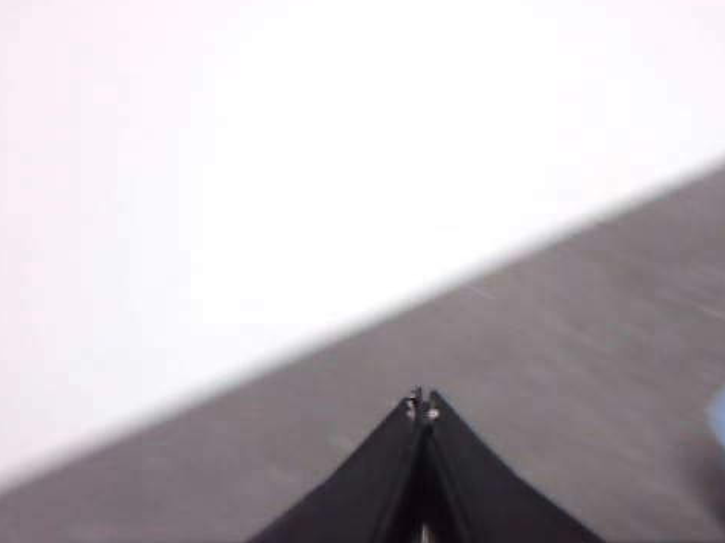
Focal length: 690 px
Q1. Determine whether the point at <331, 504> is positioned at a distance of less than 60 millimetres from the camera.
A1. No.

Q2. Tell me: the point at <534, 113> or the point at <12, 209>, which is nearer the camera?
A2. The point at <12, 209>.

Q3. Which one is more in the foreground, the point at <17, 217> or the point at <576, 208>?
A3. The point at <17, 217>.

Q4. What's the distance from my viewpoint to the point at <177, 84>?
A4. 683 millimetres.

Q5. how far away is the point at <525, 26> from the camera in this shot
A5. 767 millimetres.

